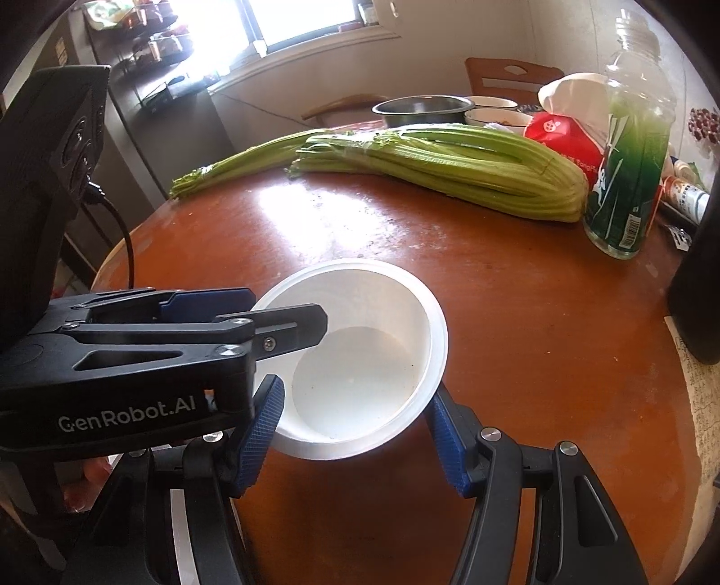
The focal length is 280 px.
Query: Measure how far the surface at [344, 400] and the surface at [278, 439] are from each other. Reply in plain English.
Result: The distance is about 5.5 cm.
Query: Is the surface at [306, 338] less than 20 cm from the camera?
Result: Yes.
Query: Which is the far one, the surface at [422, 492] or the surface at [465, 481]? Reply in plain English.
Result: The surface at [422, 492], by depth.
Query: Is the surface at [278, 439] in excess of 17 cm from the lens?
Result: No.
Query: the depth at the surface at [434, 338]? Reply in plain English.
Result: 11.5 cm, roughly.
